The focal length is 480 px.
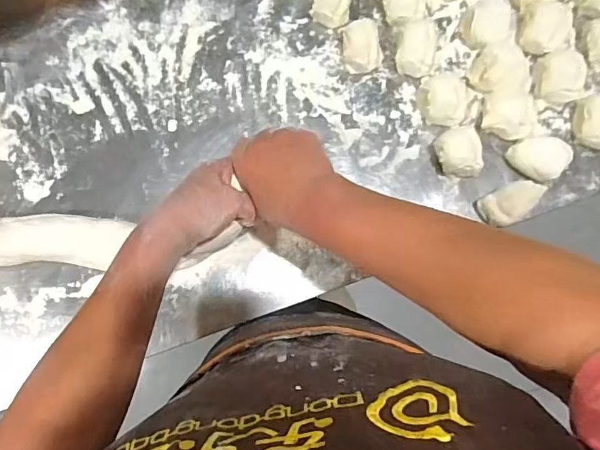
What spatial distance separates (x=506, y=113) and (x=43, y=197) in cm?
52.5

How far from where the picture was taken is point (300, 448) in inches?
8.60

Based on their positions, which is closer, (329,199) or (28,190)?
(329,199)

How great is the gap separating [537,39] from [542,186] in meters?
0.154

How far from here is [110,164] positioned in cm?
54.9

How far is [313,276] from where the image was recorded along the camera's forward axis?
21.76 inches

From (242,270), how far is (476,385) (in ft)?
1.035

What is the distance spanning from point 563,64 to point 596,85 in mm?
62

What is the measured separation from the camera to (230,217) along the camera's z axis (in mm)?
432

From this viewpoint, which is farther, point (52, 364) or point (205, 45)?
point (205, 45)

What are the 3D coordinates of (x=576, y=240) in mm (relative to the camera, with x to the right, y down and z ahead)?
(553, 38, 1109)

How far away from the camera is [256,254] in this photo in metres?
0.542

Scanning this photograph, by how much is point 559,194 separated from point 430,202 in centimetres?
13.6

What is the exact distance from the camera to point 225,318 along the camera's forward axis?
1.763 feet

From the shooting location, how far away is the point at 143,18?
1.867ft

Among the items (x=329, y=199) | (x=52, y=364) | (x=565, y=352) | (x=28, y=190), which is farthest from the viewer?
(x=28, y=190)

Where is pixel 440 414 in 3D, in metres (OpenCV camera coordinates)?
(0.064, 0.090, 0.235)

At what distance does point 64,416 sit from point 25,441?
28mm

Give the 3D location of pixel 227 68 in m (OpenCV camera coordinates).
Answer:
(-0.090, -0.181, 0.570)

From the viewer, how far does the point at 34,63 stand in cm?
55.5

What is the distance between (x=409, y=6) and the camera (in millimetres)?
561

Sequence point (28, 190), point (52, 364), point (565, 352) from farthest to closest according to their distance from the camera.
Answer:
point (28, 190)
point (52, 364)
point (565, 352)
